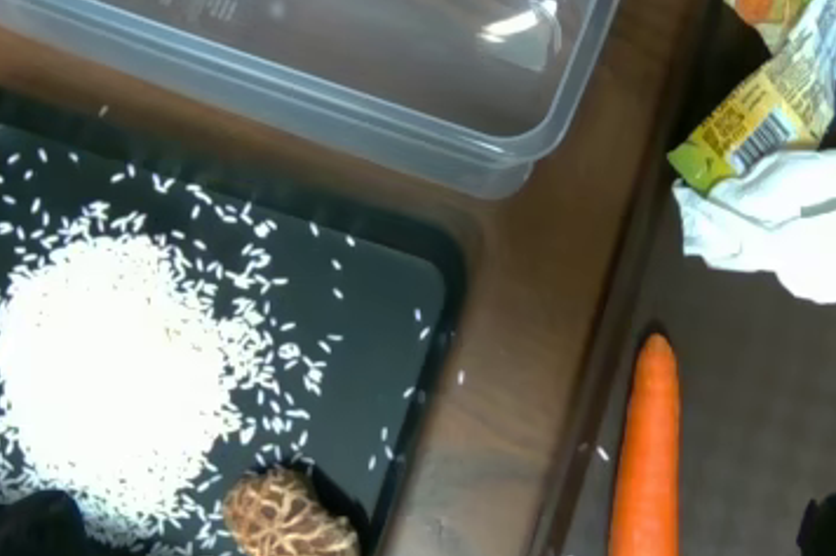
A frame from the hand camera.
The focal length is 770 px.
> To approach the white tissue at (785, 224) from its side facing toward the gripper, should you come in from the left or right, in the camera's view?
left
> Suppose a toy car drives from the white tissue straight to the photo's right side. Does it have to cross the middle of the photo?
no
